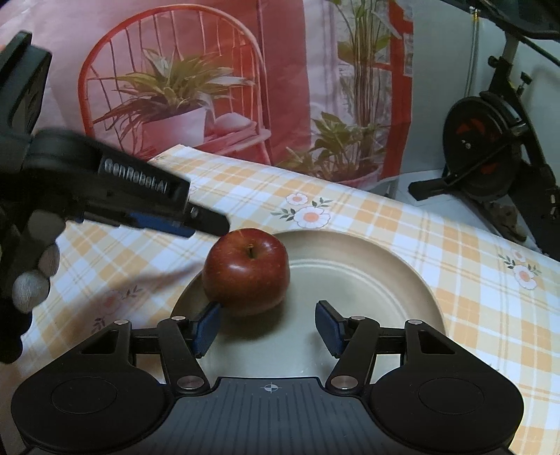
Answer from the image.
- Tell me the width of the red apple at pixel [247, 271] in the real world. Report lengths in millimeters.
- Approximately 51 mm.
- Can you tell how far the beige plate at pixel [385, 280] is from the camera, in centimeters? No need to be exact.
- Estimated at 20 cm.
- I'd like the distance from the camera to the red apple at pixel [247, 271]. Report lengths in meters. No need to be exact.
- The red apple at pixel [247, 271] sits about 0.14 m away.
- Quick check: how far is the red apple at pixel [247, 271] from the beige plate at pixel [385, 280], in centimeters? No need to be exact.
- Close to 12 cm.
